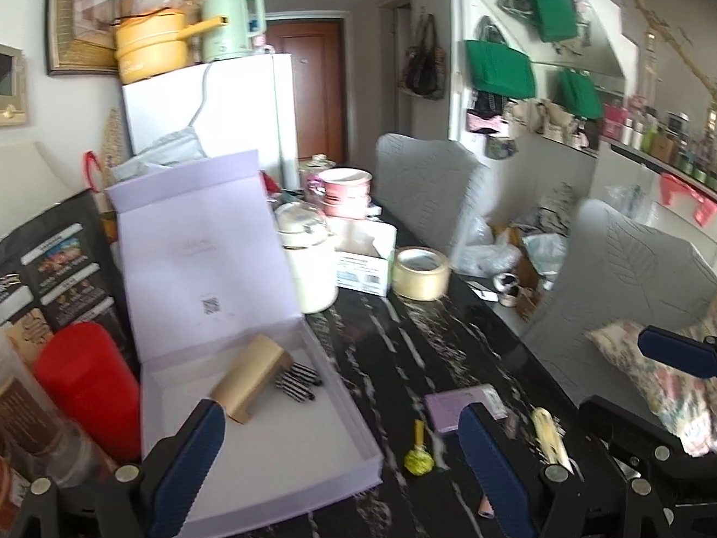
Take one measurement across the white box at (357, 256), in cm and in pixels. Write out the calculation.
Actual size ≈ 11.8 cm
Endpoints: (354, 289), (362, 220)
Size in pixels = √((362 - 354)² + (289 - 220)²) = 69 px
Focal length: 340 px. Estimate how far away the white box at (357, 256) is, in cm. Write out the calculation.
Distance from the camera = focal length × actual size / size in pixels = 340 × 11.8 / 69 = 58.1 cm
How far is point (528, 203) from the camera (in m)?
2.077
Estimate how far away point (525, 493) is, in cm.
6.2
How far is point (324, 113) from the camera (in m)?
3.426
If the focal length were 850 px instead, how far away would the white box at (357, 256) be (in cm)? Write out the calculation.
Distance from the camera = focal length × actual size / size in pixels = 850 × 11.8 / 69 = 145.4 cm
